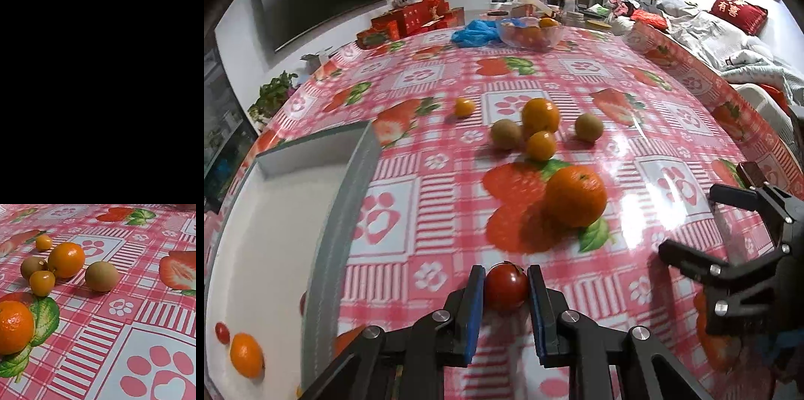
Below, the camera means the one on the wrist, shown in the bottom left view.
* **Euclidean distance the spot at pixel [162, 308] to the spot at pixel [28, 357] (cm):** 10.7
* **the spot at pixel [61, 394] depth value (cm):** 11.7
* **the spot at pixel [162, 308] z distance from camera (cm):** 15.6
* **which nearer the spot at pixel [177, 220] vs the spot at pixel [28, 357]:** spot at pixel [28, 357]
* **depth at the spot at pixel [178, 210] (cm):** 32.4
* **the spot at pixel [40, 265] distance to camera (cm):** 19.8
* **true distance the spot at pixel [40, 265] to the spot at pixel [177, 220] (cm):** 21.4
